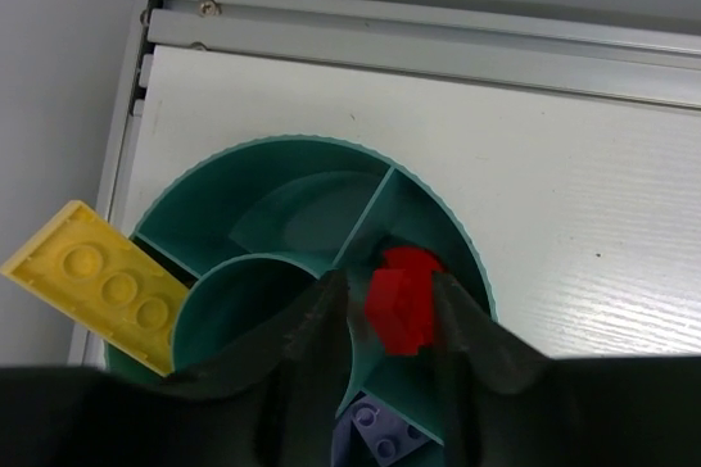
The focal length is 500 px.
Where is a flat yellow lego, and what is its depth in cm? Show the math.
Position in the image: (98, 284)
Edge pixels: (82, 324), (135, 244)
Size in the image = sqrt((135 - 82)^2 + (324 - 244)^2) = 96 px
Real size ≈ 3.3 cm
Distance from the camera = focal length * real size / size in the image = 500 * 3.3 / 96 = 17.2 cm
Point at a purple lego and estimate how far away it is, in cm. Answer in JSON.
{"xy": [380, 427], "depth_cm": 22.1}
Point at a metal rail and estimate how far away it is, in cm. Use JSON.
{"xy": [483, 40], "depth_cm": 29.0}
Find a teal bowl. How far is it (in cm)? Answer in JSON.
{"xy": [277, 149], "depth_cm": 19.8}
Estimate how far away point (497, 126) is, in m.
0.271
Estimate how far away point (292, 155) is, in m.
0.211
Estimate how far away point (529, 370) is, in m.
0.076
